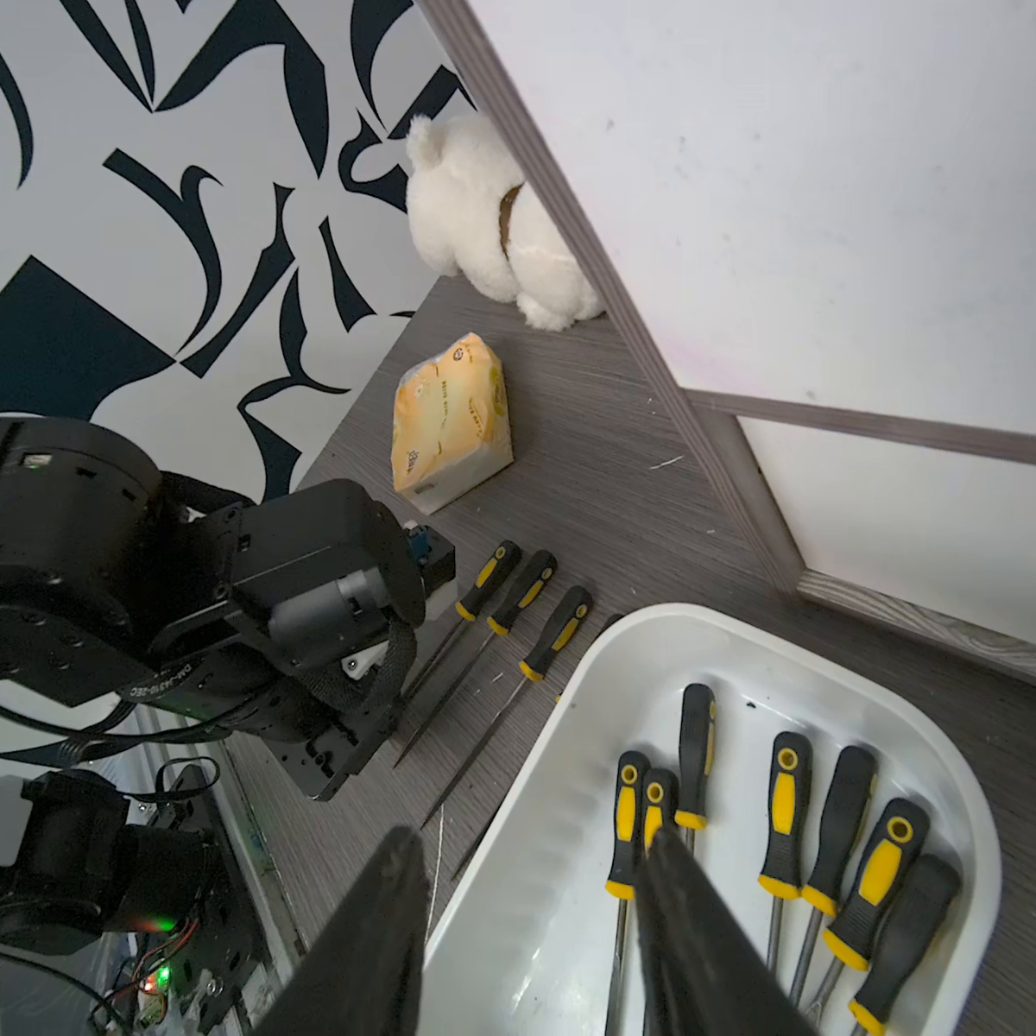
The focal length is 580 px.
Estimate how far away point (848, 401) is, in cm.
13.8
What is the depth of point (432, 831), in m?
0.364
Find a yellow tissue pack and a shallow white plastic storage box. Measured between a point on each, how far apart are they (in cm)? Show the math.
Yellow tissue pack: at (453, 444), depth ~ 45.9 cm
Shallow white plastic storage box: at (516, 973), depth ~ 28.2 cm
Offset in the image plane ~ 26.8 cm
Depth offset = 45.9 - 28.2 = 17.7 cm
Distance = sqrt(offset in the image plane**2 + depth offset**2) = sqrt(26.8**2 + 17.7**2) = 32.1 cm
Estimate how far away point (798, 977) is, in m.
0.227
